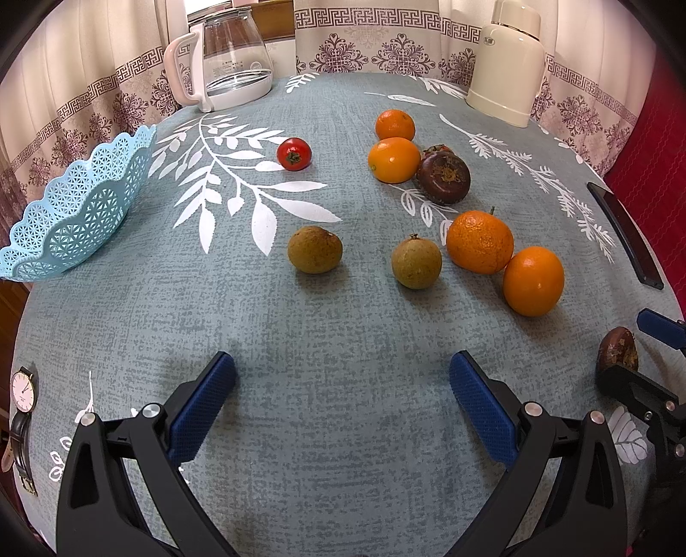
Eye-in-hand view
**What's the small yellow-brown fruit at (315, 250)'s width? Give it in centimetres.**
2.8 centimetres

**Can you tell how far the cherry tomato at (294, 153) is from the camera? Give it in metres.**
0.190 metres

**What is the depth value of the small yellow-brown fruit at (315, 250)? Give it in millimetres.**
129 millimetres

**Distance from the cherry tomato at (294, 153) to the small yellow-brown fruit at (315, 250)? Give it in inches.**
4.3 inches

